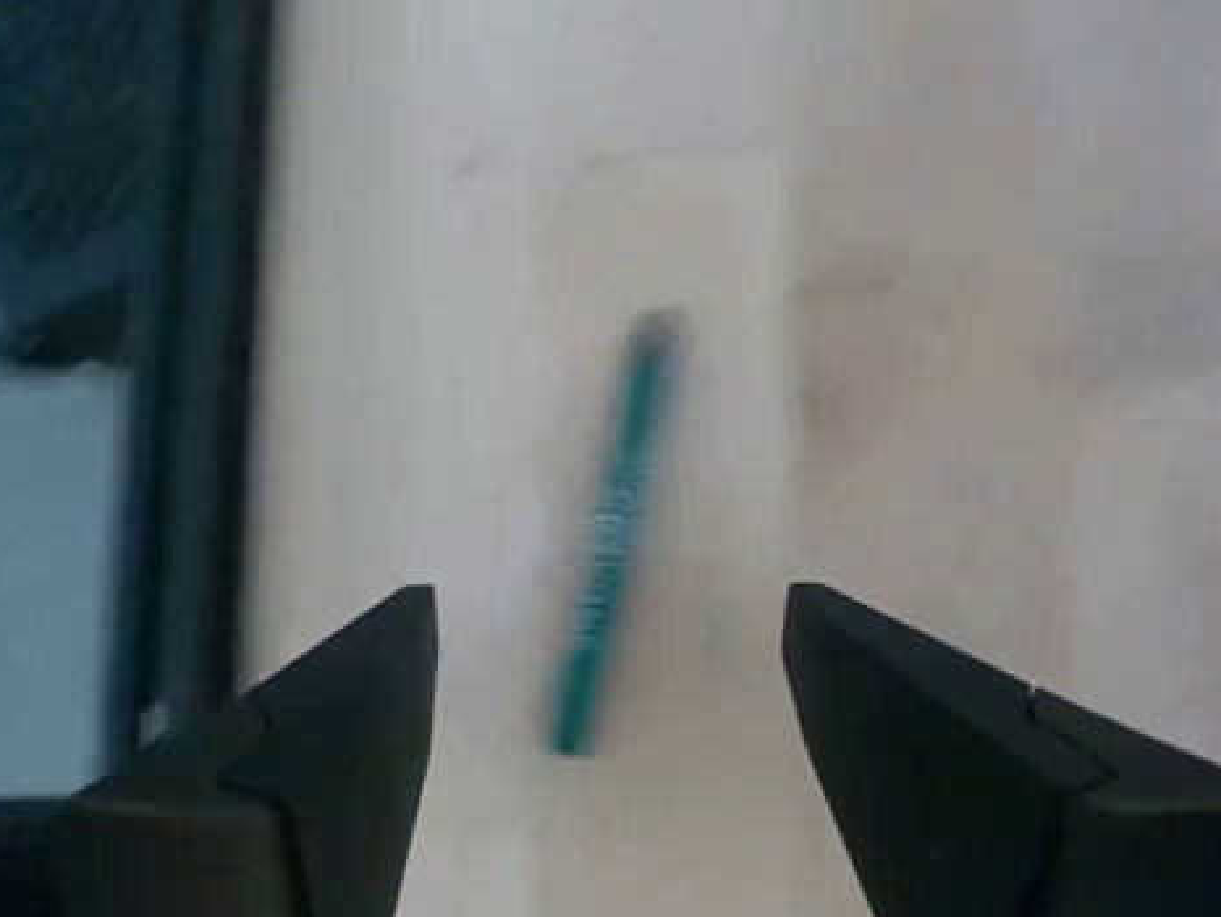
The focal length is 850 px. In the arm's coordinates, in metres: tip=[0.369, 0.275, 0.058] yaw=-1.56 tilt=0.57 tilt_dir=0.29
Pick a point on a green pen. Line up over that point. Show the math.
Green pen: at (609, 525)
Where the gripper would land: (647, 634)
Offset right in the image ≈ -0.008 m
Offset up in the image ≈ 0.022 m
Image right, in the arm's axes = (cos(yaw), sin(yaw)) = (cos(-1.56), sin(-1.56)) = (0.011, -1.000)
Image up, in the arm's axes = (-sin(yaw), cos(yaw)) = (1.000, 0.011)
Move = offset right × image right + offset up × image up = -0.008 × (0.011, -1.000) + 0.022 × (1.000, 0.011) = (0.022, 0.008) m
Goal = tip + move = (0.369, 0.275) + (0.022, 0.008) = (0.391, 0.283) m
Distance to move = √(0.022² + 0.008²) = 0.023 m
Lined up before the move (within 0.02 m)? 0.023 ≥ 0.02, so no
